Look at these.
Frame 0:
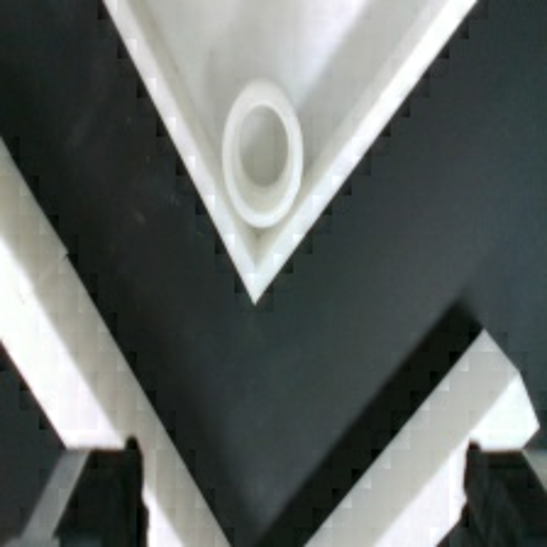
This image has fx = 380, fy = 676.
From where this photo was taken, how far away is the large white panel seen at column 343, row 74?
~6.9 in
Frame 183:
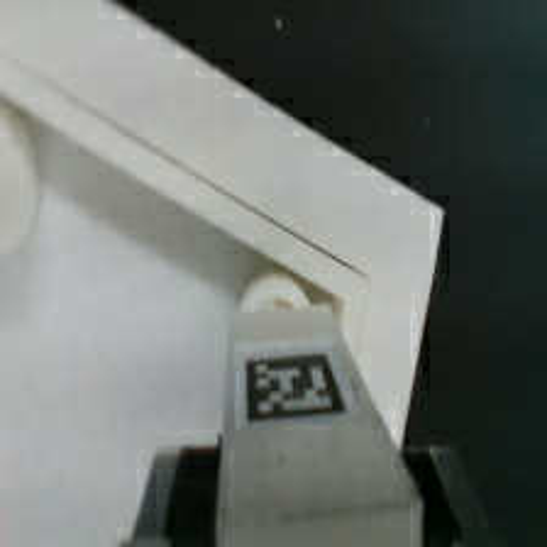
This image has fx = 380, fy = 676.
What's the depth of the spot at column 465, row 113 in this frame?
~6.2 in
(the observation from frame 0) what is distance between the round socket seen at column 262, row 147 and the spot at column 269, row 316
~1.9 in
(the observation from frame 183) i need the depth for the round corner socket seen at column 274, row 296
~5.2 in
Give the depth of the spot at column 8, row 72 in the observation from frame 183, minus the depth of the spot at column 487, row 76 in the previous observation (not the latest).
-2.1 in
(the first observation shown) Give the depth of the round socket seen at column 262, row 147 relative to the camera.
~6.9 in
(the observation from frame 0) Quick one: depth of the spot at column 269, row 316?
~7.6 in
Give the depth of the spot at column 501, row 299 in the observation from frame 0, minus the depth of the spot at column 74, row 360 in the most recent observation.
1.7 in
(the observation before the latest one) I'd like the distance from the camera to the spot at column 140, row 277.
~7.3 in
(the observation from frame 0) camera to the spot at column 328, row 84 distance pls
~6.9 in
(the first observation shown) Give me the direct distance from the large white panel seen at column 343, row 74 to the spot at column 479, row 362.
~4.1 in
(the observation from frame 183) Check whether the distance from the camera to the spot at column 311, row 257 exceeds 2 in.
yes
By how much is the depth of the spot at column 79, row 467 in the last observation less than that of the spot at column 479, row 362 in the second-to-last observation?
1.5 in
